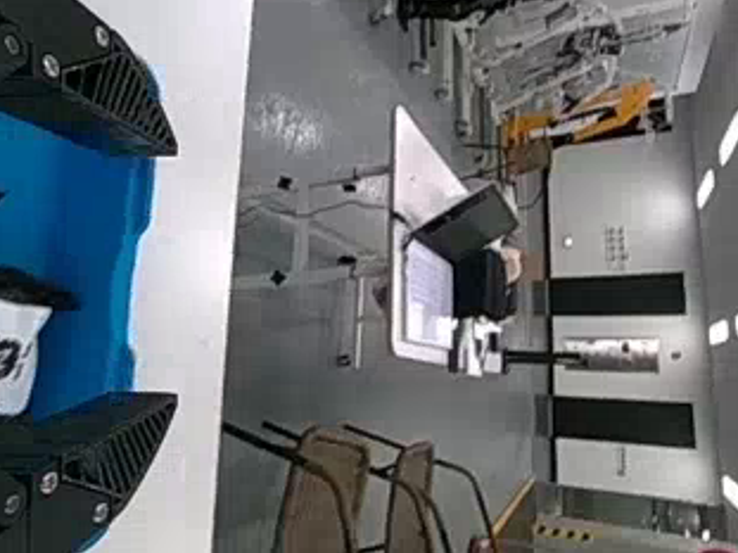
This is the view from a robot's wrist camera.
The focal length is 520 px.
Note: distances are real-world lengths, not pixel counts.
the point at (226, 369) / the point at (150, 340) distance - 1.26 m
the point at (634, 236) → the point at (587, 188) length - 1.02 m
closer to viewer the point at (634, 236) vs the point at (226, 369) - the point at (226, 369)
